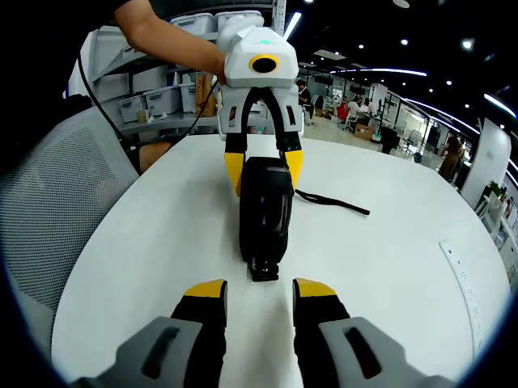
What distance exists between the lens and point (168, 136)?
1.34m

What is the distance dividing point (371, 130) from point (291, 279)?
509.7 centimetres

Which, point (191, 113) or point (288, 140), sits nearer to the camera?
point (288, 140)

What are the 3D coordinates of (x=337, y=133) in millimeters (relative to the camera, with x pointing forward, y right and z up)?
(3869, 1917, 1704)

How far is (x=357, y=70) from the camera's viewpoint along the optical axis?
13.147 feet

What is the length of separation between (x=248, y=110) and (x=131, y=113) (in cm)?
149.7

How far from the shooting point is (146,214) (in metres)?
0.20

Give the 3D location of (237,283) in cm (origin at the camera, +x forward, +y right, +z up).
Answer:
(14.1, -2.3, -7.6)

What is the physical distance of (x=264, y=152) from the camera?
38.3 centimetres

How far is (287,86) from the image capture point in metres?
0.16

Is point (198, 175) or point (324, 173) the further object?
point (324, 173)

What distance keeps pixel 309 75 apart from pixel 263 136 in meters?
5.89

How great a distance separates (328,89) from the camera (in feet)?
15.31

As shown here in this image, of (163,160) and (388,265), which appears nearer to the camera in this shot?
(388,265)

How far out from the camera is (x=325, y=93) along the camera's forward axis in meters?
4.79

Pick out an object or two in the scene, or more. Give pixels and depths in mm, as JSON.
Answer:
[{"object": "tape measure", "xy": [266, 203], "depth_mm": 130}]

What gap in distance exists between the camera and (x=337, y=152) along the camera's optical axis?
43.4cm

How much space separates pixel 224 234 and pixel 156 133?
1877 millimetres
